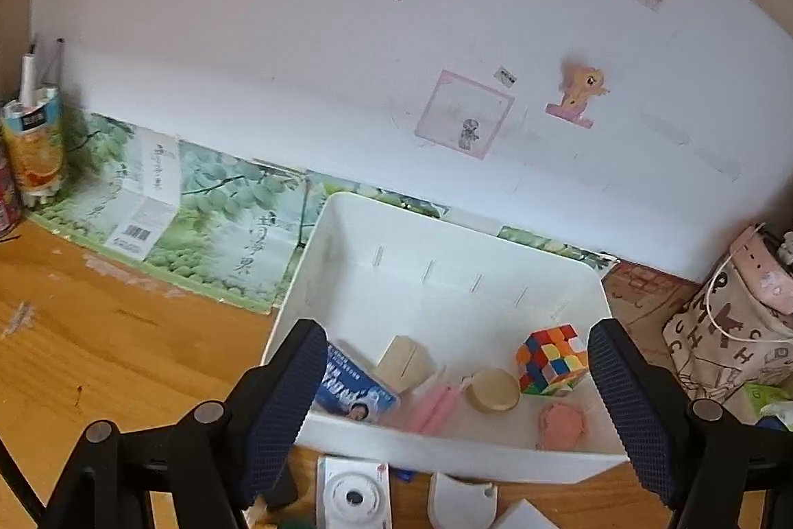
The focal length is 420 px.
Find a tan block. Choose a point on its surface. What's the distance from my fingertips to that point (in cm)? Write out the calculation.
Where the fingertips would meet: at (452, 324), depth ~ 13.1 cm
Tan block: at (408, 360), depth ~ 36.6 cm
Forward = object depth - fingertip depth = 36.6 - 13.1 = 23.5 cm
Right of the fingertips ~ -4.1 cm
Down from the fingertips ~ 9.7 cm
Total distance = sqrt(forward**2 + right**2 + down**2) = sqrt(23.5**2 + (-4.1)**2 + 9.7**2) = 25.8 cm
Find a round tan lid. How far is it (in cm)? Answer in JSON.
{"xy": [493, 388], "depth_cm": 38.4}
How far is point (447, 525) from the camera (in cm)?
25.8
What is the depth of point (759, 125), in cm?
38.5
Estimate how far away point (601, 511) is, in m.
0.315
